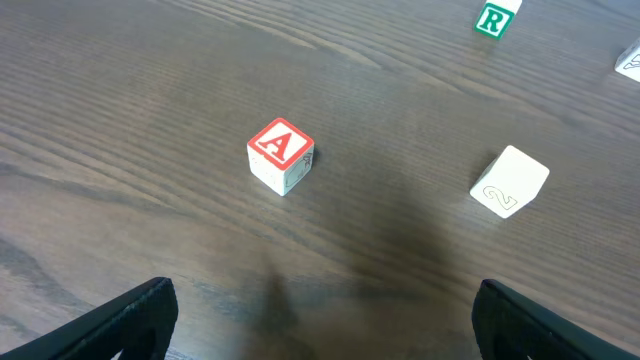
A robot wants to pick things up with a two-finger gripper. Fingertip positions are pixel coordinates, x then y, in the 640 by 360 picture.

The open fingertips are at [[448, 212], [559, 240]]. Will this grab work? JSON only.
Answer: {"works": false, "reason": "slips"}

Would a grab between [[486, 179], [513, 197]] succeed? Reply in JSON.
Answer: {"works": false, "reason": "too_narrow"}

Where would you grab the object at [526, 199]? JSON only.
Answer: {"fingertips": [[467, 165], [533, 212]]}

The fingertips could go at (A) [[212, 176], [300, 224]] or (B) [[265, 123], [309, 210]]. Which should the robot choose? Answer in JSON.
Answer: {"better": "B", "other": "slips"}

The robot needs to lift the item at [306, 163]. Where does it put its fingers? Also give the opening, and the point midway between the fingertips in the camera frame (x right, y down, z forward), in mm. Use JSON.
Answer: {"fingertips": [[241, 142], [325, 186]], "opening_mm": 65, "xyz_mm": [-27, -11, 216]}

